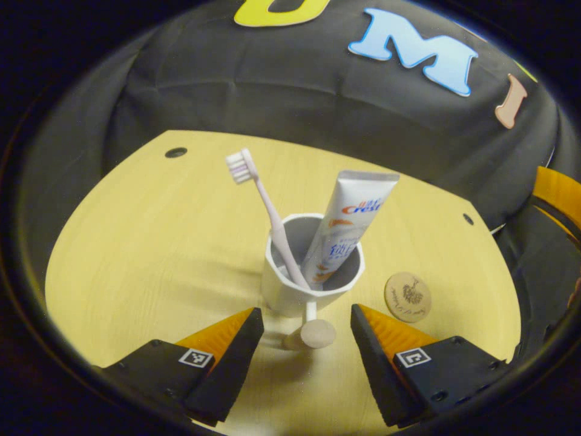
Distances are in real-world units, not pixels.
Can you measure pixel (x=234, y=310) to pixel (x=428, y=345)? A rough figure will do. Spell it out.
nineteen centimetres

Estimate depth: pixel (x=239, y=359). A rough figure will do. Spell it out.
eight centimetres

Hey, which is nearer the camera, pixel (x=168, y=168) or pixel (x=299, y=307)?
pixel (x=299, y=307)

Find the depth of pixel (x=163, y=268). A rough figure will do. Spell it out.
twenty centimetres

Does the camera see pixel (x=234, y=310) from a shorter distance than pixel (x=382, y=123)? Return a boolean.
true

What's the camera's distance to pixel (x=428, y=345)? A rough figure will do. Spell it out.
five centimetres

How distant is pixel (x=382, y=123) from pixel (x=168, y=168)? A rough figure will do. Spell it out.
fifty-four centimetres

